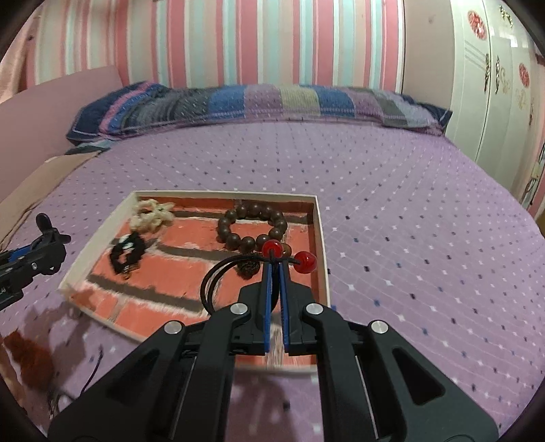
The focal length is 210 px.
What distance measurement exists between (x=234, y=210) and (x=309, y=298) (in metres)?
0.25

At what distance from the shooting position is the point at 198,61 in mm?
1158

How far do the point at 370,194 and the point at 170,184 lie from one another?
416 mm

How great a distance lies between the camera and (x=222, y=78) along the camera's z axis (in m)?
1.25

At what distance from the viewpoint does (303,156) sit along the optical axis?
0.52m

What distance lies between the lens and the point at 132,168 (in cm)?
51.5

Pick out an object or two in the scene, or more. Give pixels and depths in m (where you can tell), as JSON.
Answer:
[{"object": "brown bead bracelet", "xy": [254, 226]}, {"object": "purple dotted bedspread", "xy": [409, 211], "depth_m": 0.336}, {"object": "striped pillow", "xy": [259, 102], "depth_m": 0.815}, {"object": "orange scrunchie", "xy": [29, 357]}, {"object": "small black hair tie", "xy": [128, 253]}]

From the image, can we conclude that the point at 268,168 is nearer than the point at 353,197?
No

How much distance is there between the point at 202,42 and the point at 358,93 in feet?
3.75

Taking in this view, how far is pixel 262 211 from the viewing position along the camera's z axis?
0.32m

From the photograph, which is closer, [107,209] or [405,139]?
[107,209]

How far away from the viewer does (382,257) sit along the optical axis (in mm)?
258

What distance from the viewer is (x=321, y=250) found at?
23.1 centimetres

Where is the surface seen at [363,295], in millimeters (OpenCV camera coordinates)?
(106, 92, 215)

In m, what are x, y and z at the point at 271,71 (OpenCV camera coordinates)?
(-0.004, -1.023, 1.234)

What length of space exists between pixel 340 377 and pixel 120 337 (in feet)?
0.79

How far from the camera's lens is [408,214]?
0.33 meters

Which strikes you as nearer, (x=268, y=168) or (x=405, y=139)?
(x=268, y=168)
